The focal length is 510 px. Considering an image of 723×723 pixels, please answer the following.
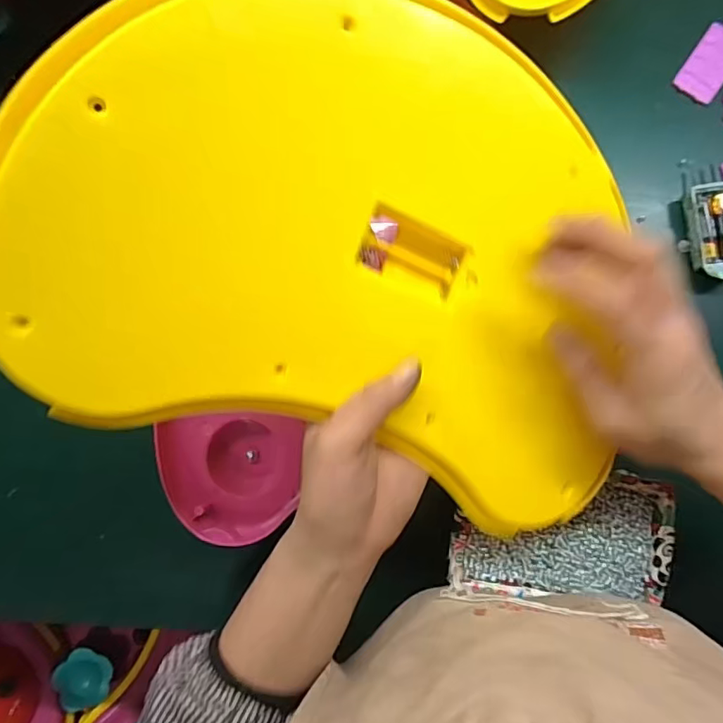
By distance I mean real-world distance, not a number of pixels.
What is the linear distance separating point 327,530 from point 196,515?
143 mm

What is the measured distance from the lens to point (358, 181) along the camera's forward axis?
0.255 meters

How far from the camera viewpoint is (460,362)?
0.279m

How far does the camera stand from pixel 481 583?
0.347m

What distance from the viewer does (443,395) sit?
282mm

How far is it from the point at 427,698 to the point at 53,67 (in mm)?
281

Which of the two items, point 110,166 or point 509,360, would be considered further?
point 509,360

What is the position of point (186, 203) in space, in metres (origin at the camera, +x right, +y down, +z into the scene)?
(-0.079, -0.071, 0.237)

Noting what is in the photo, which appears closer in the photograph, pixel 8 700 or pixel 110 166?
pixel 110 166

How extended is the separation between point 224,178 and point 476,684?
24.4 cm

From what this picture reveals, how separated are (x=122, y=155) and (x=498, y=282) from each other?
0.610ft

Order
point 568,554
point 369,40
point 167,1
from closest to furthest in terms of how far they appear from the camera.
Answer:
point 167,1 < point 369,40 < point 568,554

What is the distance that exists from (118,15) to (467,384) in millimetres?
224

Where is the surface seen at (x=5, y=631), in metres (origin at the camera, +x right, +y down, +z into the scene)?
(-0.490, 0.374, 0.721)

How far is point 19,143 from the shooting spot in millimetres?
198

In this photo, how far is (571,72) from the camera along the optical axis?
0.431 meters

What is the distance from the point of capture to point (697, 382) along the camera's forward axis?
9.85 inches

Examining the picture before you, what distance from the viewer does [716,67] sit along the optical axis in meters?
0.404

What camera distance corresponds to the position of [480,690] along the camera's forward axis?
0.649 ft

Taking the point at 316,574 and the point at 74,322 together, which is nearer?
the point at 74,322

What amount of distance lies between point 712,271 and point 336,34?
0.326 m

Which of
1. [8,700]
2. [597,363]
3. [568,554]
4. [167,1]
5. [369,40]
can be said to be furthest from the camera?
[8,700]

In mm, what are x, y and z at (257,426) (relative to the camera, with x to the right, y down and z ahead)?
(-76, 48, 380)
